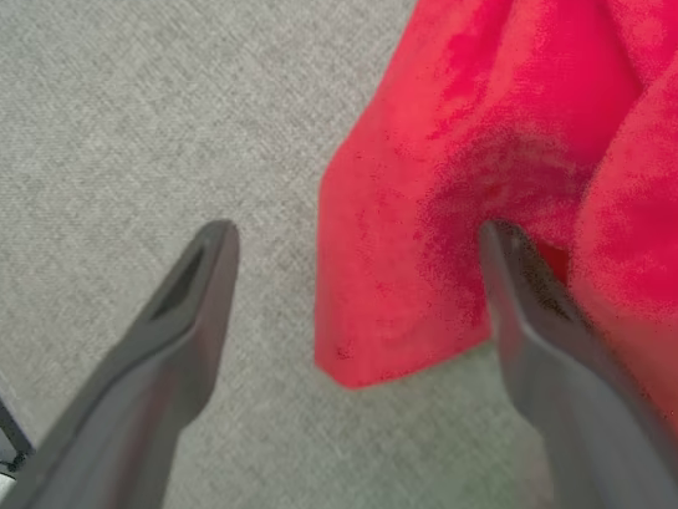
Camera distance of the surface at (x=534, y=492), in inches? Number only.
5.0

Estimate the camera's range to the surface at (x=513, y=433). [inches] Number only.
5.0

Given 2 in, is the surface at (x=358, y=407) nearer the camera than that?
nope

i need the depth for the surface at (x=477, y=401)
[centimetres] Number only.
12.9

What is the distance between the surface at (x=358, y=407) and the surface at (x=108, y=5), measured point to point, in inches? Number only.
4.7

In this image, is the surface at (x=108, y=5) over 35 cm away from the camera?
nope

